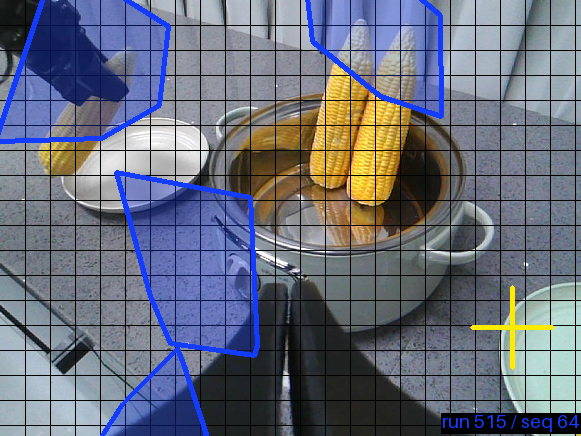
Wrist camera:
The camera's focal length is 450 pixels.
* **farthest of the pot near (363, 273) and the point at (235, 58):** point at (235, 58)
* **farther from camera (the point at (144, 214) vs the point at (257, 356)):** point at (144, 214)
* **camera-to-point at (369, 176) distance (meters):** 0.458
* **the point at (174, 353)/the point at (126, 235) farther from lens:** point at (126, 235)
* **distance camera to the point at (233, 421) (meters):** 0.060
